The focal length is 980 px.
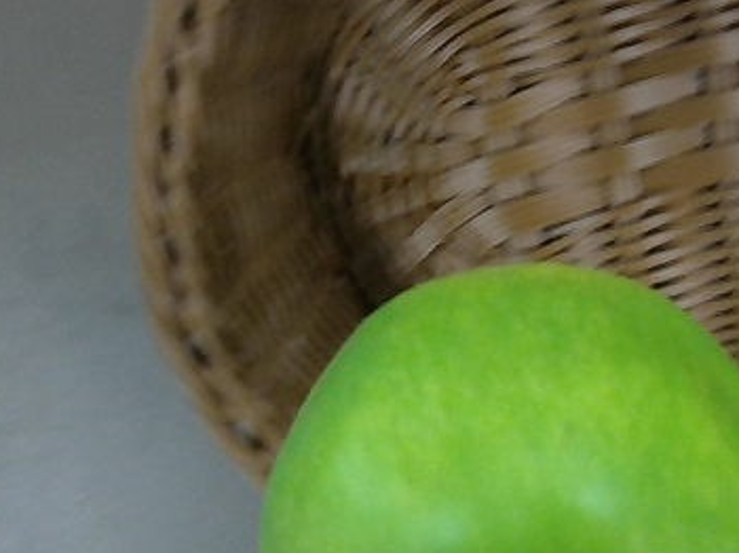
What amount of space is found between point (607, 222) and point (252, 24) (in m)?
0.12

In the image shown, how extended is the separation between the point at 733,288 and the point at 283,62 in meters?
0.15

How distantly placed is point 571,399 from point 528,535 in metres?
0.02

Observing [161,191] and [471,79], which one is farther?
[471,79]

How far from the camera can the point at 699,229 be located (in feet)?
0.94

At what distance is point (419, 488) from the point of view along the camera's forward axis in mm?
132

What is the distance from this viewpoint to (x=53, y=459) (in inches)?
12.78

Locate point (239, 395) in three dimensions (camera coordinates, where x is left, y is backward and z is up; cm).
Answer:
(3.1, -24.2, -2.9)

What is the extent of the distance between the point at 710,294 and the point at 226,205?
0.15m

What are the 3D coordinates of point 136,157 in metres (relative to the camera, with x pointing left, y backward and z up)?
(0.053, -0.230, 0.027)

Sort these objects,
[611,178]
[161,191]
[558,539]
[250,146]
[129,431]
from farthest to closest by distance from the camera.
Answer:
[129,431] → [611,178] → [250,146] → [161,191] → [558,539]

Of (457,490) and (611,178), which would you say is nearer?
(457,490)

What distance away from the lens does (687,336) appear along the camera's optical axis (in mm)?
150

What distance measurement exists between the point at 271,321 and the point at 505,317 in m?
0.12

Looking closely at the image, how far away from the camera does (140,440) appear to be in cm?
32.3

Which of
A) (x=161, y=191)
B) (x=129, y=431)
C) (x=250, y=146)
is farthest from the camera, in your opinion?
(x=129, y=431)

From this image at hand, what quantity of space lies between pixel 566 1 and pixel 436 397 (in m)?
0.17

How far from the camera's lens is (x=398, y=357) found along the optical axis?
0.473ft

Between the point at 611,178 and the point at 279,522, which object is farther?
the point at 611,178

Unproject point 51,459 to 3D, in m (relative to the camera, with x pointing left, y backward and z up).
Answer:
(0.101, -0.325, -0.058)

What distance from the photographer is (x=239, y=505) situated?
0.33 metres

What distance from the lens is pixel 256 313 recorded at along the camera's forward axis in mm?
254

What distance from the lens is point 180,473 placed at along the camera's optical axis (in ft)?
1.07
